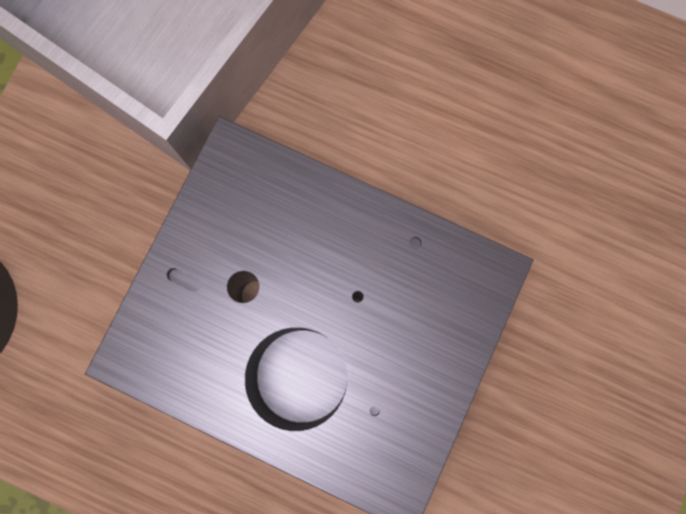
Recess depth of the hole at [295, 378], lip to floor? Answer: approximately 4.1 centimeters
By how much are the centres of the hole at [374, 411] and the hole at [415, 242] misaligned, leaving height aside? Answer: approximately 7.4 centimeters
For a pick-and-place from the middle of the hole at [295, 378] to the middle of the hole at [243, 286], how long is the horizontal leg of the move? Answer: approximately 4.5 centimeters
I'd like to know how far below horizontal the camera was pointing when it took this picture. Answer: approximately 81°
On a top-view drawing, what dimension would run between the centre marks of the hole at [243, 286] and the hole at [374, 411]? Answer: approximately 7.7 centimeters
